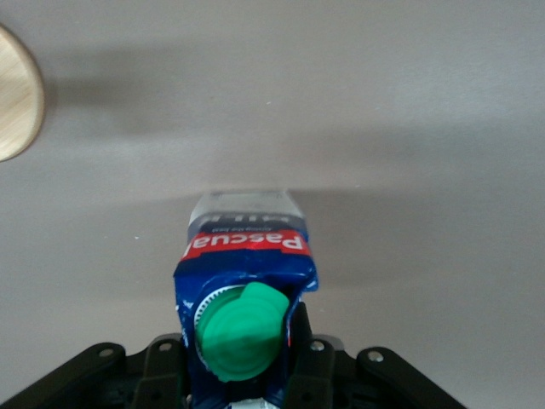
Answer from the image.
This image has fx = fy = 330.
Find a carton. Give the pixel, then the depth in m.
(246, 247), 0.13 m
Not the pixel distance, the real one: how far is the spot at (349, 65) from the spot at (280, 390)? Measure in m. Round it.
The distance is about 0.25 m.
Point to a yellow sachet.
This photo doesn't show any yellow sachet.
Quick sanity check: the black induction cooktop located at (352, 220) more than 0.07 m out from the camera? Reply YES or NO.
I can't find the black induction cooktop in this picture.
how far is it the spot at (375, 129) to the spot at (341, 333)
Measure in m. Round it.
Estimated: 0.20 m.
